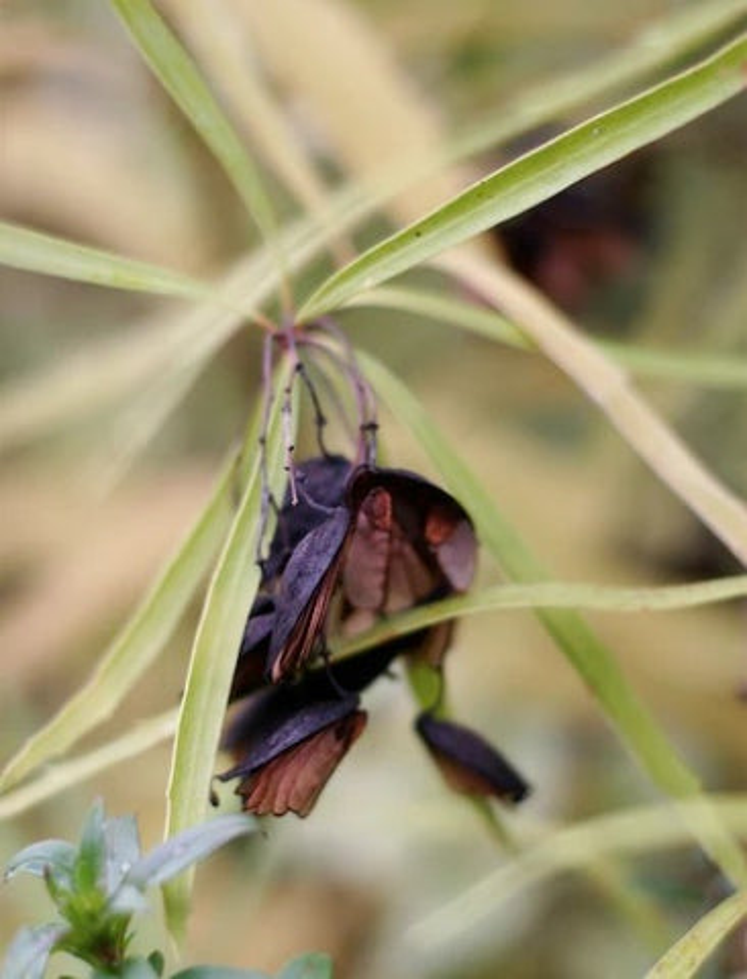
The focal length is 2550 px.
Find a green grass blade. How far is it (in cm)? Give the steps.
Pixel: (217, 661)
Endpoints: (172, 931), (286, 364)
Size in pixels = sqrt((286 - 172)**2 + (931 - 364)**2) = 578 px
Physical size ~ 7.0 cm
Depth = focal length * physical size / size in pixels = 2550 * 7.0 / 578 = 30.9 cm
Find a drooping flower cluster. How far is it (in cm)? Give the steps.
Pixel: (347, 594)
Endpoints: (303, 814), (384, 472)
Size in pixels = sqrt((384 - 303)**2 + (814 - 472)**2) = 351 px
Physical size ~ 4.5 cm
Depth = focal length * physical size / size in pixels = 2550 * 4.5 / 351 = 32.7 cm
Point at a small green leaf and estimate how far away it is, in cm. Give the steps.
Pixel: (188, 849)
Endpoints: (125, 882), (250, 818)
Size in pixels = sqrt((250 - 125)**2 + (882 - 818)**2) = 140 px
Physical size ~ 1.6 cm
Depth = focal length * physical size / size in pixels = 2550 * 1.6 / 140 = 29.1 cm
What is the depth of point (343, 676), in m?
0.332
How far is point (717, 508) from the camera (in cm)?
33.9
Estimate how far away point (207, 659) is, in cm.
31.0
